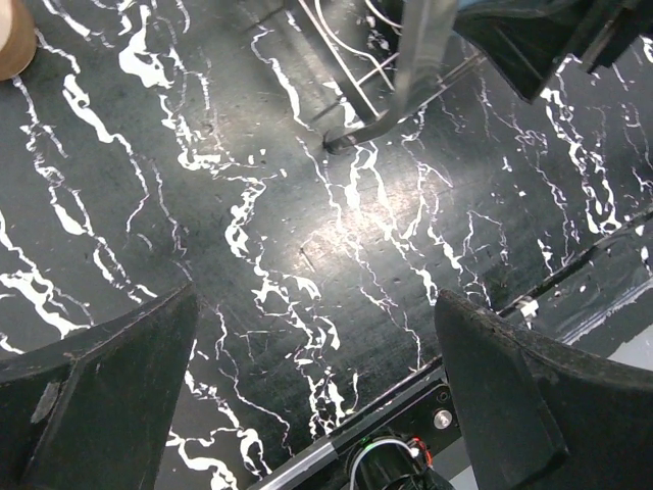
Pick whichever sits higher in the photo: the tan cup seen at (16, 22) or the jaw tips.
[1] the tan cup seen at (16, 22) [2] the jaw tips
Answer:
1
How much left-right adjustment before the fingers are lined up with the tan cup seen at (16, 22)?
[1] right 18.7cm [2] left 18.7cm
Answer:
2
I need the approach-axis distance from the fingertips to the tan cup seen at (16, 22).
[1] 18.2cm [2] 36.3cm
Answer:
1
